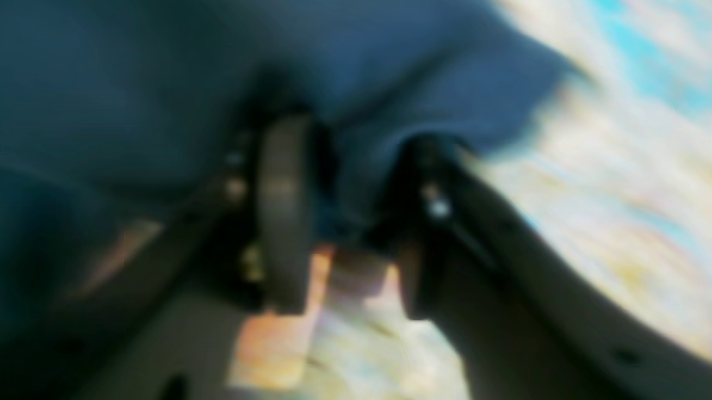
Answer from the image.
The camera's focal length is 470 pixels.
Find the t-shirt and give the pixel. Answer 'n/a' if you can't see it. [52, 22]
